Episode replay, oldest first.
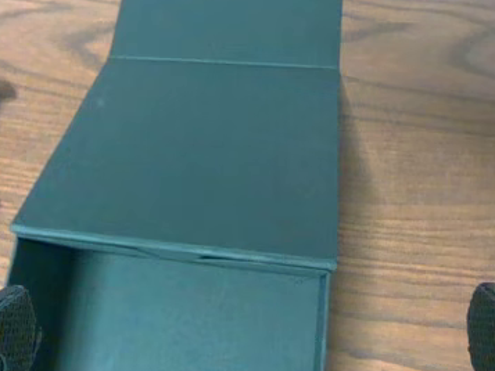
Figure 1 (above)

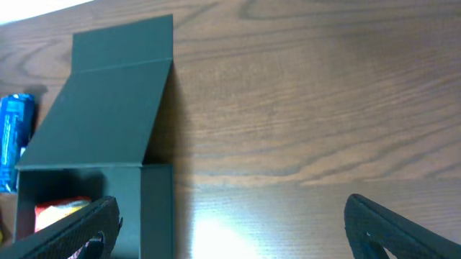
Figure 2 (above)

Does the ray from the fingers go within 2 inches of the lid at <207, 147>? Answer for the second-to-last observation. No.
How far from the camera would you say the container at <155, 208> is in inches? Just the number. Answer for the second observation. 11.9
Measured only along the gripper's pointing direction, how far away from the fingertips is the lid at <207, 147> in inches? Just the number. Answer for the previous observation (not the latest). 9.2
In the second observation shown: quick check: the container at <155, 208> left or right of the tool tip left
